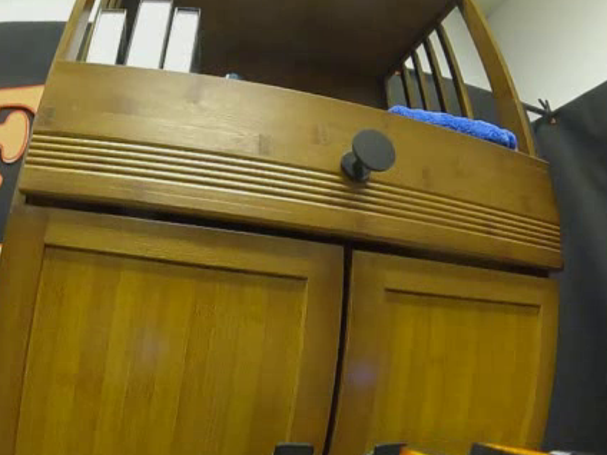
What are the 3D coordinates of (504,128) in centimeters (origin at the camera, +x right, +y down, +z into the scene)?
(28.4, -15.0, 57.3)

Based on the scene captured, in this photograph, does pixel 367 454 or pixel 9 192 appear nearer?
pixel 367 454

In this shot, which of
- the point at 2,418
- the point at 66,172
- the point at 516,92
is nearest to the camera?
the point at 2,418

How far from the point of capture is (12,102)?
0.792 m

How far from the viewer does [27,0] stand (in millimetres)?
1271

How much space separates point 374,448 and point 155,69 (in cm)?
42.5

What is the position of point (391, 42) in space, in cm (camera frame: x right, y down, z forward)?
(20.1, -40.7, 84.0)

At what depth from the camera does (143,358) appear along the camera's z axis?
1.003 feet

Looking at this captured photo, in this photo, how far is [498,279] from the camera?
443mm

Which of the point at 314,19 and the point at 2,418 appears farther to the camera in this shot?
the point at 314,19

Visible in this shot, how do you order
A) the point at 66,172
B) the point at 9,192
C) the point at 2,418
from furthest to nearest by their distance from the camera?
the point at 9,192 > the point at 66,172 > the point at 2,418

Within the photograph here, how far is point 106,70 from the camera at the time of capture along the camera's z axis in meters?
0.371

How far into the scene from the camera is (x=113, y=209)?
337 millimetres

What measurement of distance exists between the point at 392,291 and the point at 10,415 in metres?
0.328

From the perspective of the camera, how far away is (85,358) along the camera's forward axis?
28.8 centimetres

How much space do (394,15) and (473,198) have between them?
51.7cm

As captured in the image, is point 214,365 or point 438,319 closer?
point 214,365

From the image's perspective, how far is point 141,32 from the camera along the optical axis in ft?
1.515

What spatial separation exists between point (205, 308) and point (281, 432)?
0.424 ft

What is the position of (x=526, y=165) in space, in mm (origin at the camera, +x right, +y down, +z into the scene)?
(273, -84, 500)

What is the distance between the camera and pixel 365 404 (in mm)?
360

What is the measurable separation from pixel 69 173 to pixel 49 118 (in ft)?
0.219

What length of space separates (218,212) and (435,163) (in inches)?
9.09
